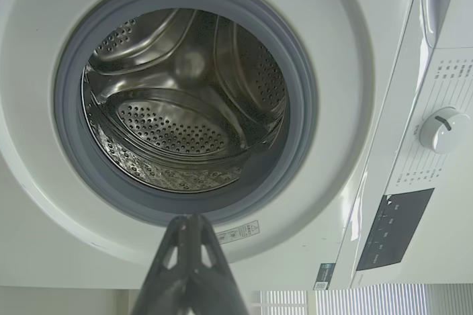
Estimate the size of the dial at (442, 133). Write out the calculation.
Actual size ≈ 5.7 cm
Edges: (434, 151), (455, 109)
Size in the image = √((455 - 434)² + (151 - 109)²) = 47 px
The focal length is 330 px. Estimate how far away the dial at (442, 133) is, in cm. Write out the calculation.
Distance from the camera = focal length × actual size / size in the image = 330 × 5.7 / 47 = 40.0 cm
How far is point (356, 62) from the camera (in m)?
0.380
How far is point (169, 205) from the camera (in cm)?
54.0
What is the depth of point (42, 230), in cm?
53.7
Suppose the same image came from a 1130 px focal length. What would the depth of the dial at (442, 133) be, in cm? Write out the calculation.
Distance from the camera = focal length × actual size / size in the image = 1130 × 5.7 / 47 = 137.0 cm
